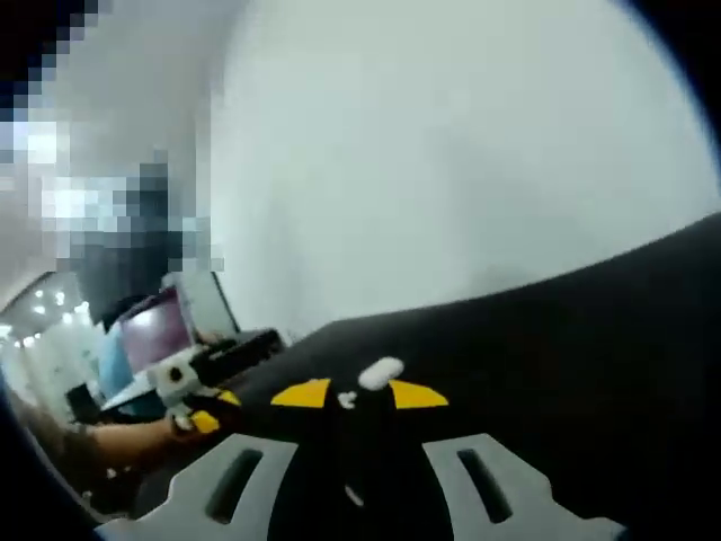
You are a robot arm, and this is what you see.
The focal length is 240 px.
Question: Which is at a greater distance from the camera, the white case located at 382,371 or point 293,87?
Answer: point 293,87

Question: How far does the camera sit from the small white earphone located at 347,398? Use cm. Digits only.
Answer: 27

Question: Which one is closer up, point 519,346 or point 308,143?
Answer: point 519,346

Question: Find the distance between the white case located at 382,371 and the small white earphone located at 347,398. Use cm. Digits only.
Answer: 6

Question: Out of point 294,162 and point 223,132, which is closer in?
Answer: point 294,162

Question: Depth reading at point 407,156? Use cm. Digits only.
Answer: 44

